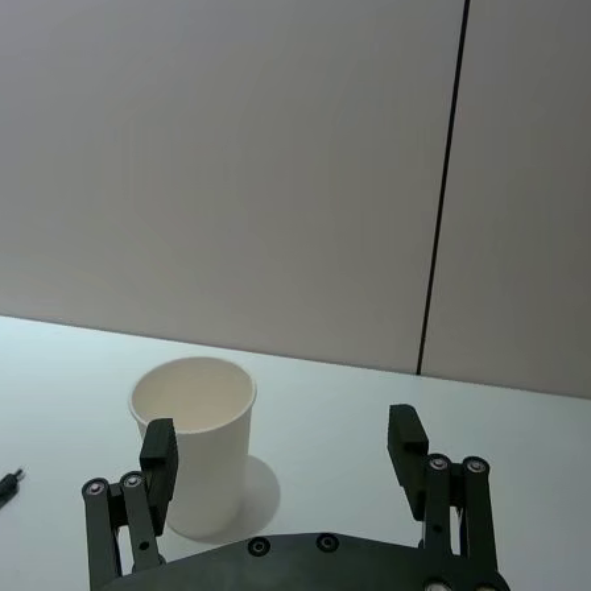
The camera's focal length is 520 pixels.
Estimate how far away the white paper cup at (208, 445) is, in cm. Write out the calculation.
Real size ≈ 13.1 cm
Endpoints: (180, 358), (232, 519)
Size in the image = √((232 - 180)² + (519 - 358)²) = 169 px
Depth = focal length × real size / size in the image = 520 × 13.1 / 169 = 40.3 cm
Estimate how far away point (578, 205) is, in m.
0.436
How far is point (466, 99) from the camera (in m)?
0.428
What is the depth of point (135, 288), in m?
0.615
